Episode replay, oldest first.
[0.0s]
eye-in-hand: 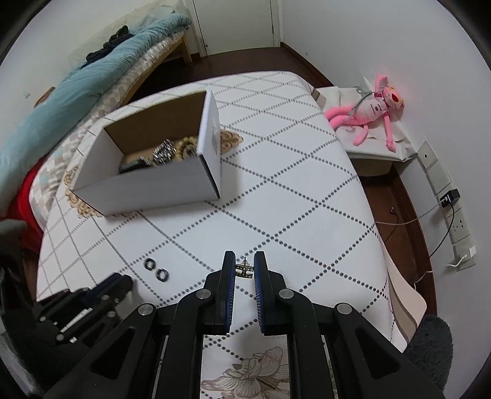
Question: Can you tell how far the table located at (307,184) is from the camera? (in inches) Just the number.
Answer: 8.1

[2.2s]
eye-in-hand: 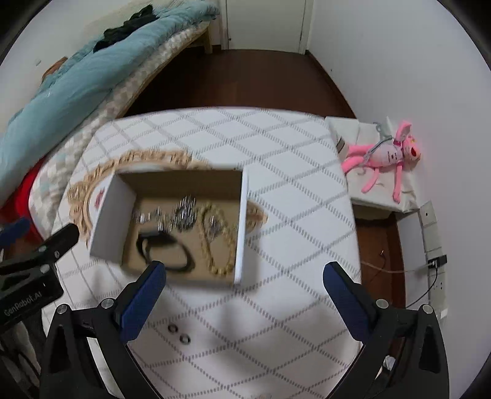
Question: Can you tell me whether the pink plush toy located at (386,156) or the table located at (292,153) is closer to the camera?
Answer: table

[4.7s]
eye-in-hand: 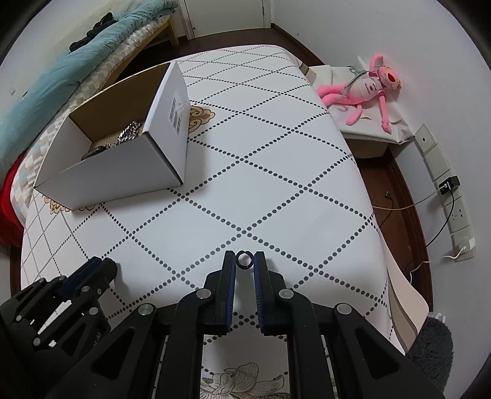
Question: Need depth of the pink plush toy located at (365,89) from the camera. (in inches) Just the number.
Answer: 18.6

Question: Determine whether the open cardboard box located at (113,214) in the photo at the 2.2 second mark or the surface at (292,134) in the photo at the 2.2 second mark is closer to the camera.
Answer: open cardboard box located at (113,214) in the photo at the 2.2 second mark

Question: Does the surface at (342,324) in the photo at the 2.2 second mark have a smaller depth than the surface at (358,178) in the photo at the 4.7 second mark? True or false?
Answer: False

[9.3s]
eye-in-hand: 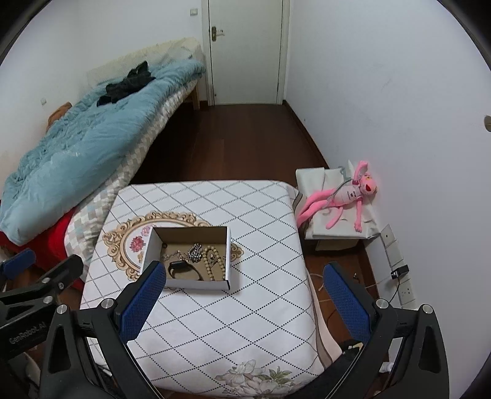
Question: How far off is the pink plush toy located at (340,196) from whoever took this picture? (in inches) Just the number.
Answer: 32.4

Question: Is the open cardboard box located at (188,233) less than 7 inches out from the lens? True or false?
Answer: False

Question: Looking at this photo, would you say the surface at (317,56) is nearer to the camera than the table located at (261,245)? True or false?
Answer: False

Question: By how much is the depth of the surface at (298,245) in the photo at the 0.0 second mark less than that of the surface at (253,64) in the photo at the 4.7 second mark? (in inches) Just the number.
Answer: 2.8

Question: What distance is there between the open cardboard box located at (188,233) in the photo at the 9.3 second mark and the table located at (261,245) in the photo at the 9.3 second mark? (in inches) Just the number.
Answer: 6.9

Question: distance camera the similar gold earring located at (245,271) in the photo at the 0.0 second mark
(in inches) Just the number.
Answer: 4.9

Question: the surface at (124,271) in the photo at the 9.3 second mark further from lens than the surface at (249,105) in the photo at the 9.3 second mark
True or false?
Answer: False

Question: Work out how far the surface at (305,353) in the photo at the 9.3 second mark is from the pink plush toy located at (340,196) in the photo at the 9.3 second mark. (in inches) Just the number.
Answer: 28.5

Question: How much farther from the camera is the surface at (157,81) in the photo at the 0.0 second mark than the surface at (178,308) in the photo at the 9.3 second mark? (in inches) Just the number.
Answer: 43.6

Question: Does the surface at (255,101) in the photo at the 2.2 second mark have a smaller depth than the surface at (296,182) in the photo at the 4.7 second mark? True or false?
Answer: False

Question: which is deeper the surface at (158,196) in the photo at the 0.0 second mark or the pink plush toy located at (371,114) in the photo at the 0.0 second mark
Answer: pink plush toy located at (371,114) in the photo at the 0.0 second mark

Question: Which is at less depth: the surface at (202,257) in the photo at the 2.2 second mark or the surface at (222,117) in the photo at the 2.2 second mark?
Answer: surface at (202,257) in the photo at the 2.2 second mark

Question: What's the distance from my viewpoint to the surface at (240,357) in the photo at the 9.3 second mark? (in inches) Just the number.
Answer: 11.4

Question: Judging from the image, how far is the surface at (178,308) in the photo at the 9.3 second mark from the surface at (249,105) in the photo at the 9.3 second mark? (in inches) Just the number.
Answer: 93.3

